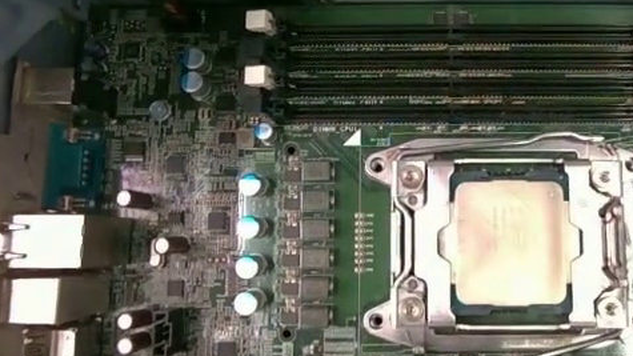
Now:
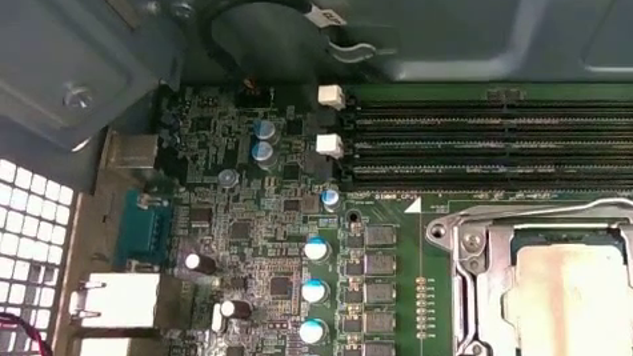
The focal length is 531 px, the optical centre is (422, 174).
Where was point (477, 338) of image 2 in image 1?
[413, 273]
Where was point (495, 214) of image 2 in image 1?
[435, 147]
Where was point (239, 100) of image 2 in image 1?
[166, 25]
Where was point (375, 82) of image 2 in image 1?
[313, 3]
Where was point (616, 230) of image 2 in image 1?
[560, 165]
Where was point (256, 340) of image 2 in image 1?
[196, 274]
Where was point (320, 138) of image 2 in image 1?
[248, 69]
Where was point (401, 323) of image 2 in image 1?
[339, 257]
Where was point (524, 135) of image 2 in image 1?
[471, 63]
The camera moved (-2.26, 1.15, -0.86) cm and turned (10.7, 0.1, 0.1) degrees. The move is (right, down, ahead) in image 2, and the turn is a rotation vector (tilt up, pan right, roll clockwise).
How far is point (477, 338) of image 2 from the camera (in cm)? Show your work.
Match in image 1: (413, 273)
Lens distortion: small
Corrected for the turn = (413, 273) rotated by (-10.7, -0.1, -0.1) degrees = (412, 381)
Parallax in x = 412 - 477 = -65 px
Pixels from centre = 412 - 422 = -10 px
Depth = (focal length * move right - pixels from centre * move ahead) / parallax = (531 * (-2.26) - (-10) * (-0.86)) / (-65) = (-1200.06 - 8.6) / (-65) = -1208.66 / (-65) = 18.6 cm
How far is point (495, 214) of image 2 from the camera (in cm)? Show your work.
Match in image 1: (435, 147)
Lens distortion: small
Corrected for the turn = (435, 147) rotated by (-10.7, -0.1, -0.1) degrees = (434, 247)
Parallax in x = 434 - 495 = -61 px
Pixels from centre = 434 - 422 = 12 px
Depth = (focal length * move right - pixels from centre * move ahead) / parallax = (531 * (-2.26) - 12 * (-0.86)) / (-61) = (-1200.06 - (-10.32)) / (-61) = -1189.74 / (-61) = 19.5 cm
